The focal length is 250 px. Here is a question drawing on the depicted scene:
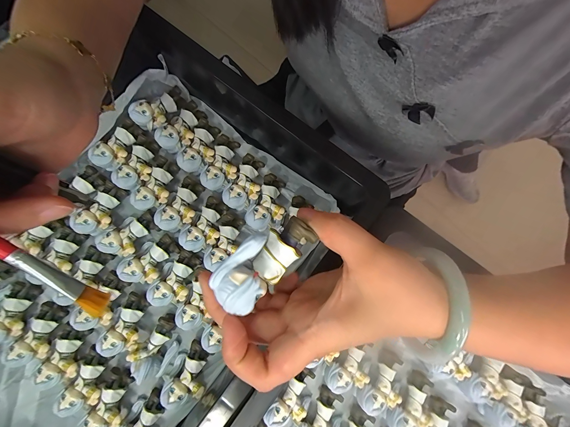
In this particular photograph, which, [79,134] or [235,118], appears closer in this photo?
[79,134]

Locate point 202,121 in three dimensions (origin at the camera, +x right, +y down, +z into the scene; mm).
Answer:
(-95, -107, 292)

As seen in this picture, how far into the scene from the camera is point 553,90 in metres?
0.148

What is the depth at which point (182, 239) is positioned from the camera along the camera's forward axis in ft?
0.869

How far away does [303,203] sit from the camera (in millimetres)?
284

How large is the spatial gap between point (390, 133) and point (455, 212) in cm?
137.3

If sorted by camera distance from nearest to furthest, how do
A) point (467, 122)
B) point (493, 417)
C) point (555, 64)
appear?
point (555, 64), point (467, 122), point (493, 417)

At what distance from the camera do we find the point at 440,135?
8.55 inches

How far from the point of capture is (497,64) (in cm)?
15.6

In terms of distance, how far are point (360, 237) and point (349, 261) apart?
0.51 inches

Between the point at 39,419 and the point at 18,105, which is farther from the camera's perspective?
the point at 39,419

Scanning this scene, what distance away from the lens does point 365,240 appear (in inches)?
4.89

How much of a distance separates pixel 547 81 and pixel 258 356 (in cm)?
22.3

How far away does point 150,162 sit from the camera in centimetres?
29.4

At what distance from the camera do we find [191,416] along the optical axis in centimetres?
25.3

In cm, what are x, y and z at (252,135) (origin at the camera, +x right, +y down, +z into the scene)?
(-3.9, -9.6, 30.9)

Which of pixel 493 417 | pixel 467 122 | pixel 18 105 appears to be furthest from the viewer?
pixel 493 417

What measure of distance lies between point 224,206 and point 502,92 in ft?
0.837

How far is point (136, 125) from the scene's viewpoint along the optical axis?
301 millimetres

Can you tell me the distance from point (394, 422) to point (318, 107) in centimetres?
39.6

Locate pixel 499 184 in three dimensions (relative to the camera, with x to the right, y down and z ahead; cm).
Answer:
(107.3, -14.3, 126.3)

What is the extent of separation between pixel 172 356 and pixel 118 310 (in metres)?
0.076

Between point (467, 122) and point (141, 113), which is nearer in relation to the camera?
point (467, 122)
